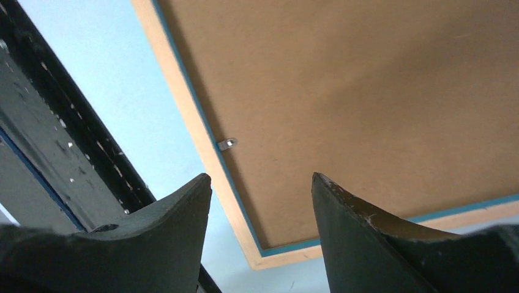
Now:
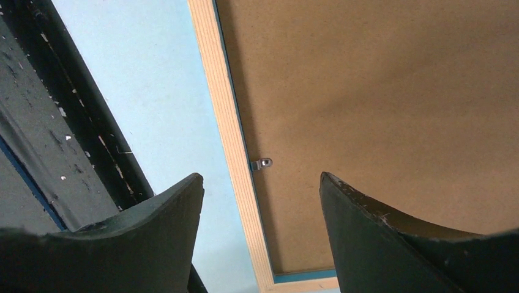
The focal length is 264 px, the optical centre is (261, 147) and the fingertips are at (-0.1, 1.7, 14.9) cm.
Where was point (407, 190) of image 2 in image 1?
[367, 151]
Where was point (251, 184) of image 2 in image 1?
[221, 164]
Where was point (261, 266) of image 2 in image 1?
[246, 242]
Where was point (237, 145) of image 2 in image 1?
[202, 131]
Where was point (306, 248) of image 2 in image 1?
[286, 221]
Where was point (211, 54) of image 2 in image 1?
[163, 53]
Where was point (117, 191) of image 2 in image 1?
[117, 187]
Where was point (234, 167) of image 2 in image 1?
[203, 151]
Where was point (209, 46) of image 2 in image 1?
[161, 47]
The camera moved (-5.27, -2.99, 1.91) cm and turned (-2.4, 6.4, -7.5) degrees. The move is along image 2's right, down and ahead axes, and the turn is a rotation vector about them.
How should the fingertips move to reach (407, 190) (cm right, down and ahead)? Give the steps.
Same point in image 1: (367, 151)
Lens distortion: small
Without the rotation = (367, 151) rotated by (2.4, -6.4, 7.5) degrees = (333, 151)
Disparity in x = 333 − 407 = -74 px
Pixels from centre = 333 − 261 = 72 px
Depth = (focal length × move right − pixels from centre × move ahead) ÷ disparity = (264 × (-5.27) − 72 × 1.91) ÷ (-74) = (-1391.28 − 137.52) ÷ (-74) = -1528.8 ÷ (-74) = 20.7 cm
Right of the camera = (x − centre x) × depth ÷ focal length = (407 − 261) × 20.7 ÷ 264 = 11.4 cm
Down from the camera = (y − centre y) × depth ÷ focal length = (190 − 147) × 20.7 ÷ 264 = 3.4 cm
Offset = (right, down, depth) − fingertips = (11.4, 3.4, 20.7) − (-0.1, 1.7, 14.9) = (11.5, 1.7, 5.8) cm
Would the fingertips close on that exact spot? no
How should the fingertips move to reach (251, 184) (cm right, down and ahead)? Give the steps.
Same point in image 1: (221, 164)
Lens distortion: small
Without the rotation = (221, 164) rotated by (2.4, -6.4, 7.5) degrees = (189, 146)
Disparity in x = 189 − 251 = -62 px
Pixels from centre = 189 − 261 = -72 px
Depth = (focal length × move right − pixels from centre × move ahead) ÷ disparity = (264 × (-5.27) − (-72) × 1.91) ÷ (-62) = (-1391.28 − (-137.52)) ÷ (-62) = -1253.76 ÷ (-62) = 20.2 cm
Right of the camera = (x − centre x) × depth ÷ focal length = (251 − 261) × 20.2 ÷ 264 = -0.8 cm
Down from the camera = (y − centre y) × depth ÷ focal length = (184 − 147) × 20.2 ÷ 264 = 2.8 cm
Offset = (right, down, depth) − fingertips = (-0.8, 2.8, 20.2) − (-0.1, 1.7, 14.9) = (-0.7, 1.1, 5.3) cm
Would the fingertips close on that exact spot? no
